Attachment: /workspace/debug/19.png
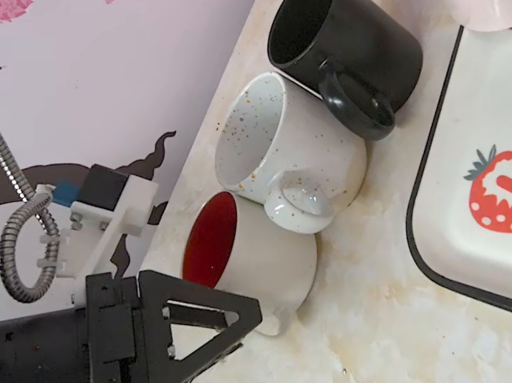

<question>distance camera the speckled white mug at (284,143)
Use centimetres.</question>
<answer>32.7 cm.</answer>
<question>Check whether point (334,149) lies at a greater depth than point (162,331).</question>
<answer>Yes.</answer>
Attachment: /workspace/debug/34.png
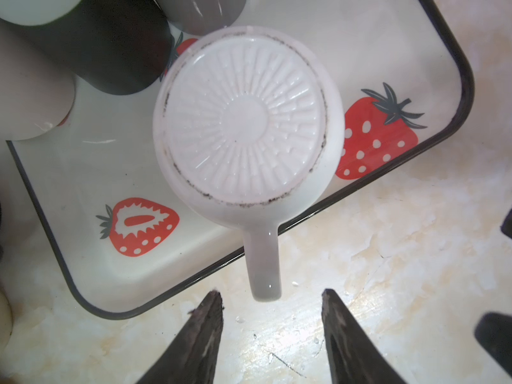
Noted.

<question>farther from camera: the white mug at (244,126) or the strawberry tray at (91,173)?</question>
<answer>The strawberry tray.</answer>
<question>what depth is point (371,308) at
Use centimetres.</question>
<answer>17.7 cm.</answer>
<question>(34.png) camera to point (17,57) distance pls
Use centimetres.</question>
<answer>14.6 cm.</answer>
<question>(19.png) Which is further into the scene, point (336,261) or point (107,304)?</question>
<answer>Point (336,261).</answer>
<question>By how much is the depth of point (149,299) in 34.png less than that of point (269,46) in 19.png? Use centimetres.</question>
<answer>18.6 cm.</answer>
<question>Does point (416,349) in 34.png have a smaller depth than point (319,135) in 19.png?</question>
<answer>Yes.</answer>
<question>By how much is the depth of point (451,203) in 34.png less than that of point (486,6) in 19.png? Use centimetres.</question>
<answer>10.2 cm.</answer>
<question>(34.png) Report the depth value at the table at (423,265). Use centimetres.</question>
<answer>17.4 cm.</answer>
